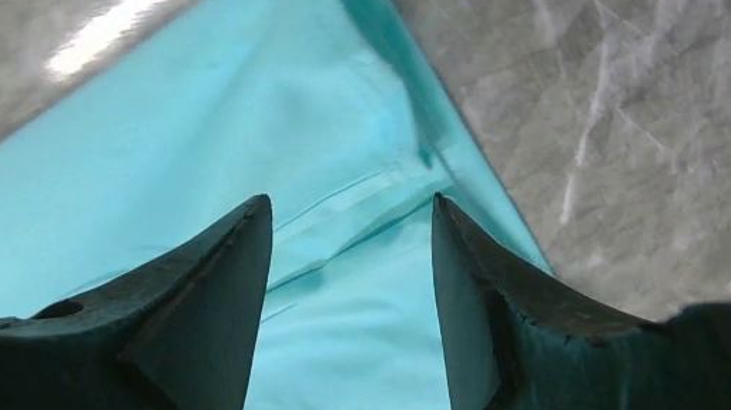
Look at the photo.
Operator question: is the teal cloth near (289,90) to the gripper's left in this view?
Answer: yes
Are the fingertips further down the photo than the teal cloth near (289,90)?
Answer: yes
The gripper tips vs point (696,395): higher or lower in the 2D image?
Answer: higher
